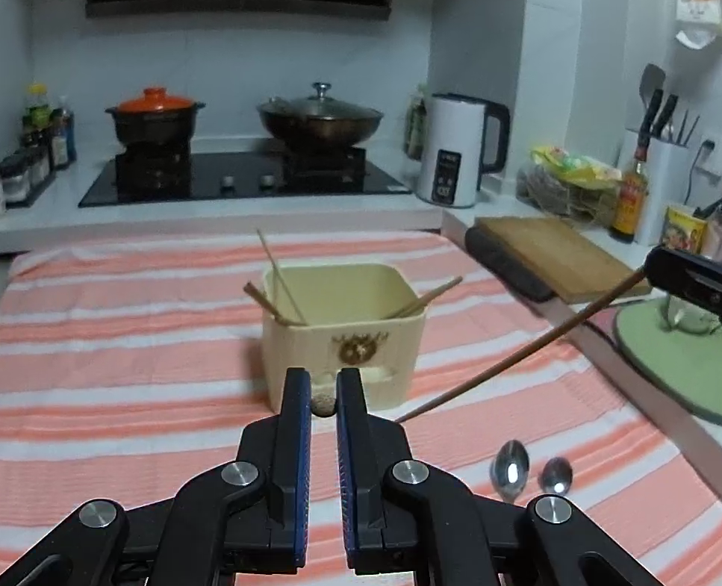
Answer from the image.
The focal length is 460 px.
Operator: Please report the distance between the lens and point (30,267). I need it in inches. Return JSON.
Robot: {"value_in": 26.4}
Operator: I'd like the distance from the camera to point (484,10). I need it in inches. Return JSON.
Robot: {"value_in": 41.7}
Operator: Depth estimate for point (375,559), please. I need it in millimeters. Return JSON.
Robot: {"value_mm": 70}
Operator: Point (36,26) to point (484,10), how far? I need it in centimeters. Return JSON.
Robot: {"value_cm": 129.3}
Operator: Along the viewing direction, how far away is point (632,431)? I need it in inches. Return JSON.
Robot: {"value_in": 19.1}
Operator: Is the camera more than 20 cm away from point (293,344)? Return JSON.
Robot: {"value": true}
